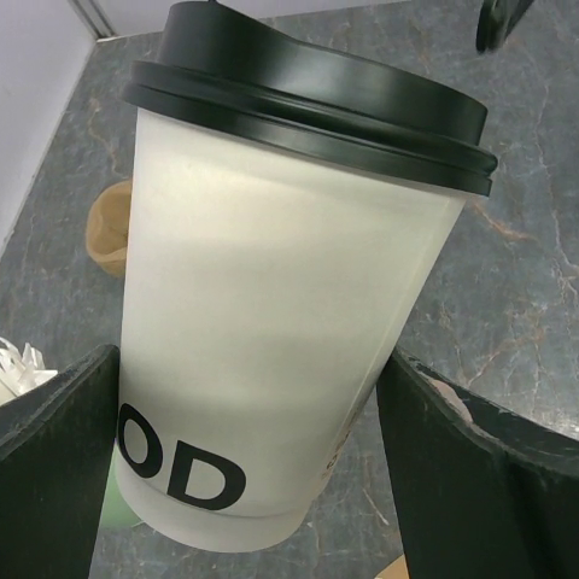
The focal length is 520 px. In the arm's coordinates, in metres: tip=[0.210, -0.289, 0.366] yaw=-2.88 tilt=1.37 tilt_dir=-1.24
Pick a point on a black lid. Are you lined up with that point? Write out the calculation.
Black lid: at (256, 85)
Where the gripper would land if lowered vertically: (248, 356)
Gap right in the picture ≈ 0.029 m
Gap up in the picture ≈ 0.020 m
Picture right, in the arm's axes = (cos(yaw), sin(yaw)) = (cos(-2.88), sin(-2.88)) = (-0.966, -0.259)
Picture up, in the arm's axes = (-sin(yaw), cos(yaw)) = (0.259, -0.966)
Move = gap right × picture right + gap up × picture up = 0.029 × (-0.966, -0.259) + 0.020 × (0.259, -0.966) = (-0.023, -0.027) m
New position = tip + move = (0.210, -0.289) + (-0.023, -0.027) = (0.187, -0.316) m
Distance to move = √((-0.023)² + (-0.027)²) = 0.035 m
Lined up (within 0.02 m)? 0.035 ≥ 0.02, so no
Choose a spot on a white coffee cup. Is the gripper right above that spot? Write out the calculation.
White coffee cup: at (284, 246)
Where the gripper would land if lowered vertically: (248, 356)
Gap right in the picture ≈ 0.027 m
Gap up in the picture ≈ 0.000 m
Picture right, in the arm's axes = (cos(yaw), sin(yaw)) = (cos(-2.88), sin(-2.88)) = (-0.966, -0.259)
Picture up, in the arm's axes = (-sin(yaw), cos(yaw)) = (0.259, -0.966)
Move = gap right × picture right + gap up × picture up = 0.027 × (-0.966, -0.259) + 0.000 × (0.259, -0.966) = (-0.026, -0.007) m
New position = tip + move = (0.210, -0.289) + (-0.026, -0.007) = (0.184, -0.296) m
Distance to move = √((-0.026)² + (-0.007)²) = 0.027 m
Lined up (within 0.02 m)? 0.027 ≥ 0.02, so no
